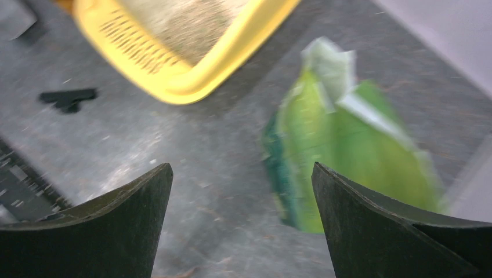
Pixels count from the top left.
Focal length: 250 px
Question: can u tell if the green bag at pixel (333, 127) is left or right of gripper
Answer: right

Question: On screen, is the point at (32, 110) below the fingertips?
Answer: no

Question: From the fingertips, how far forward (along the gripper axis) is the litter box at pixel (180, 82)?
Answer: about 0.229 m

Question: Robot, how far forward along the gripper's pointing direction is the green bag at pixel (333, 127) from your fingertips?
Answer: about 0.089 m

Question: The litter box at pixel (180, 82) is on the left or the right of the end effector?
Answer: left

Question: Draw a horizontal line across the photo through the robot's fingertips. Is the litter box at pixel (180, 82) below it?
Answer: no

